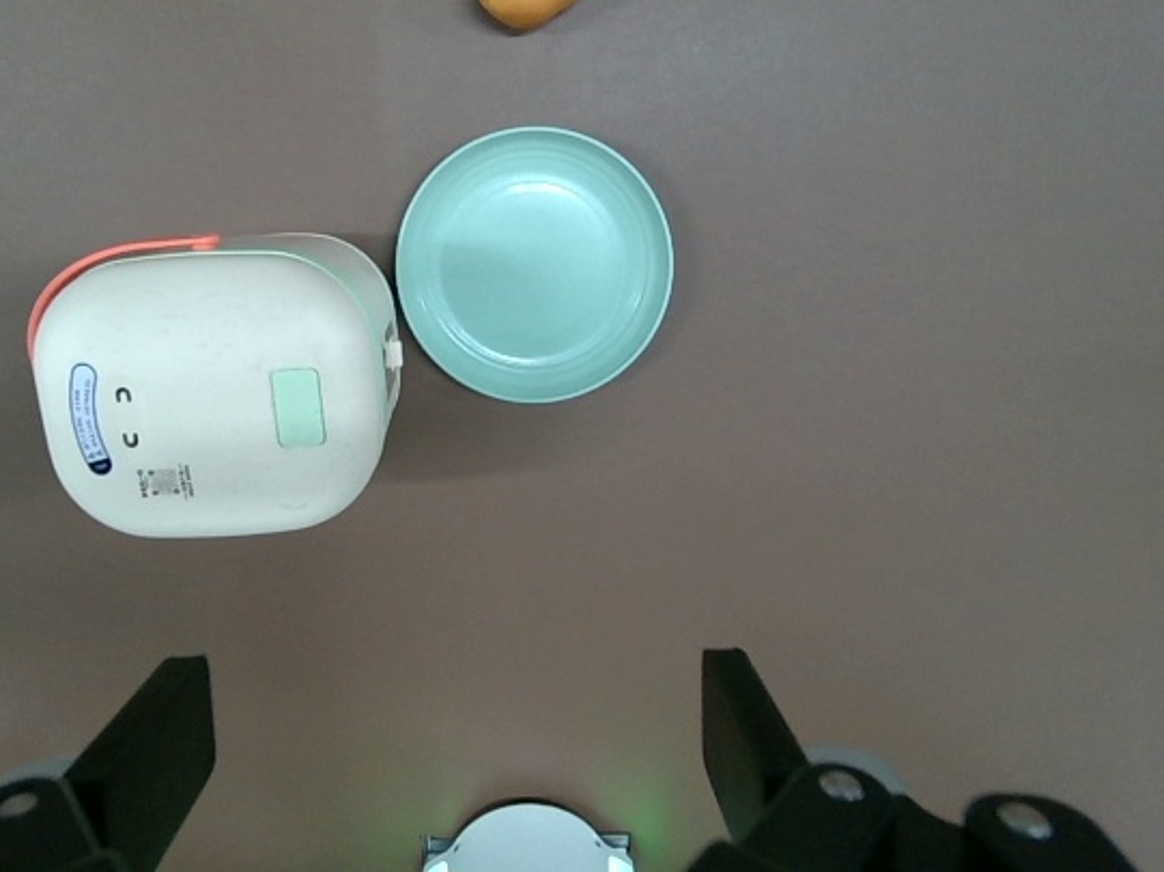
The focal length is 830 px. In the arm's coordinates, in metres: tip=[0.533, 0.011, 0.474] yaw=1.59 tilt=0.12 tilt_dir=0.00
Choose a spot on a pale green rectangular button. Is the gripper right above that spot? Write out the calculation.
Pale green rectangular button: pixel (300, 414)
Where the gripper would land: (507, 270)
Error right in the image: about -0.111 m
Error up in the image: about -0.050 m
Image right, in the arm's axes = (cos(yaw), sin(yaw)) = (cos(1.59), sin(1.59)) = (-0.019, 1.000)
Image up, in the arm's axes = (-sin(yaw), cos(yaw)) = (-1.000, -0.019)
Move = error right * image right + error up * image up = -0.111 * (-0.019, 1.000) + (-0.050) * (-1.000, -0.019) = (0.052, -0.110) m
New position = tip + move = (0.533, 0.011) + (0.052, -0.110) = (0.585, -0.099) m
Length of the move = sqrt(0.052^2 + (-0.110)^2) = 0.122 m
Lined up (within 0.02 m)? 0.122 >= 0.02, so no
